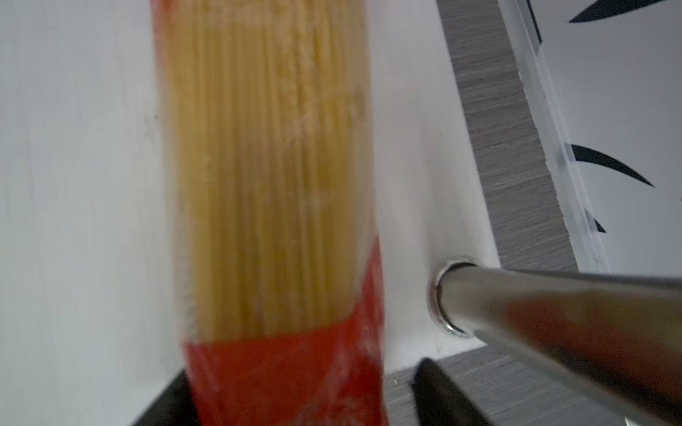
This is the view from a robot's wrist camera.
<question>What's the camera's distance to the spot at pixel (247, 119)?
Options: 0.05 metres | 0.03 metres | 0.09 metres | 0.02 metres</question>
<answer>0.09 metres</answer>
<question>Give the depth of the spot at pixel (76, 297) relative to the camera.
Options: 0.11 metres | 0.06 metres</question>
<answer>0.11 metres</answer>
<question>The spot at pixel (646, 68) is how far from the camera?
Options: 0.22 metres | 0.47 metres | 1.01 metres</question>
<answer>0.22 metres</answer>
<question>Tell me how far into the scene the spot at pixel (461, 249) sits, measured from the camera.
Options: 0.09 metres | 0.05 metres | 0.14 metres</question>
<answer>0.14 metres</answer>
